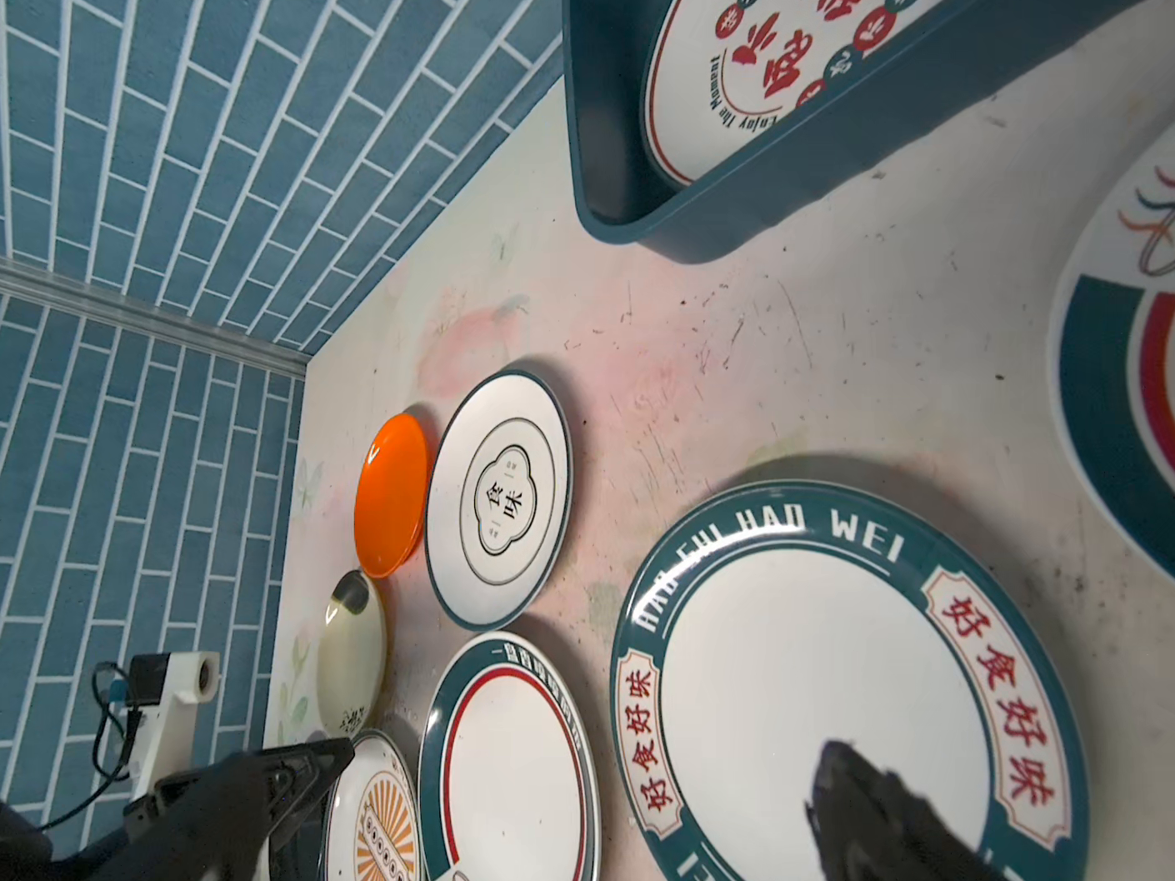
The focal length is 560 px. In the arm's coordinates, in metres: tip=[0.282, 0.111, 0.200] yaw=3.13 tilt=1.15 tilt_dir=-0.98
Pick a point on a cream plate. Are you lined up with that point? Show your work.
Cream plate: pixel (784, 8)
Where the gripper would land if lowered straight down: (928, 733)
Offset right in the image ≈ 0.020 m, ignoring height (the point only appears left of the landing spot because of the viewpoint)
Offset up in the image ≈ 0.332 m
Image right, in the arm's axes = (cos(yaw), sin(yaw)) = (cos(3.13), sin(3.13)) = (-1.000, 0.012)
Image up, in the arm's axes = (-sin(yaw), cos(yaw)) = (-0.012, -1.000)
Move = offset right × image right + offset up × image up = 0.020 × (-1.000, 0.012) + 0.332 × (-0.012, -1.000) = (-0.024, -0.332) m
New position = tip + move = (0.282, 0.111) + (-0.024, -0.332) = (0.258, -0.221) m
Length of the move = √((-0.024)² + (-0.332)²) = 0.333 m
Lined up (within 0.02 m)? 0.333 ≥ 0.02, so no
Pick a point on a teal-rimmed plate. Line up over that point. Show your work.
Teal-rimmed plate: pixel (812, 620)
Where the gripper would land if lowered straight down: (928, 733)
Offset right in the image ≈ -0.034 m
Offset up in the image ≈ 0.041 m
Image right, in the arm's axes = (cos(yaw), sin(yaw)) = (cos(3.13), sin(3.13)) = (-1.000, 0.012)
Image up, in the arm's axes = (-sin(yaw), cos(yaw)) = (-0.012, -1.000)
Move = offset right × image right + offset up × image up = -0.034 × (-1.000, 0.012) + 0.041 × (-0.012, -1.000) = (0.034, -0.041) m
New position = tip + move = (0.282, 0.111) + (0.034, -0.041) = (0.316, 0.070) m
Length of the move = √(0.034² + (-0.041)²) = 0.053 m
Lined up to begin with (within 0.02 m)? 0.053 ≥ 0.02, so no
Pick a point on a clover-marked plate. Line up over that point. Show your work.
Clover-marked plate: pixel (501, 478)
Where the gripper would land if lowered straight down: (928, 733)
Offset right in the image ≈ -0.246 m
Offset up in the image ≈ 0.158 m
Image right, in the arm's axes = (cos(yaw), sin(yaw)) = (cos(3.13), sin(3.13)) = (-1.000, 0.012)
Image up, in the arm's axes = (-sin(yaw), cos(yaw)) = (-0.012, -1.000)
Move = offset right × image right + offset up × image up = -0.246 × (-1.000, 0.012) + 0.158 × (-0.012, -1.000) = (0.244, -0.161) m
New position = tip + move = (0.282, 0.111) + (0.244, -0.161) = (0.526, -0.050) m
Length of the move = √(0.244² + (-0.161)²) = 0.292 m
Lined up to begin with (within 0.02 m)? 0.292 ≥ 0.02, so no
